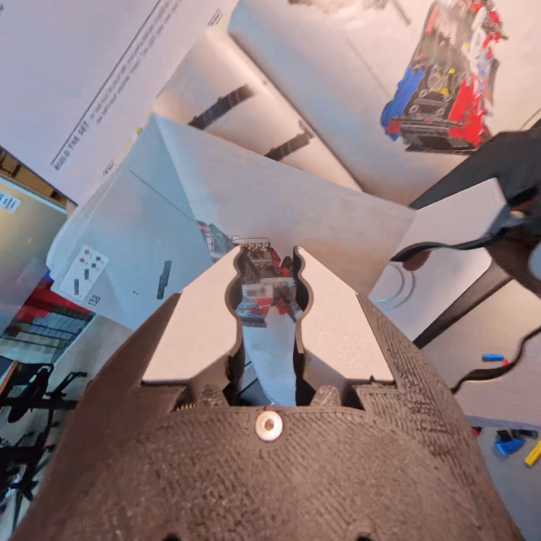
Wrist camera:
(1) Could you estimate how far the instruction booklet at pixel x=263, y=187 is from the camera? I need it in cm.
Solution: 14.3 cm
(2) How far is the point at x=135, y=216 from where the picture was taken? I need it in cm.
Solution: 17.7 cm
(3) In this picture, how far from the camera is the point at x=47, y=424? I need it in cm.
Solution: 275.4 cm
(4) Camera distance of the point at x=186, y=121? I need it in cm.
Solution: 15.0 cm
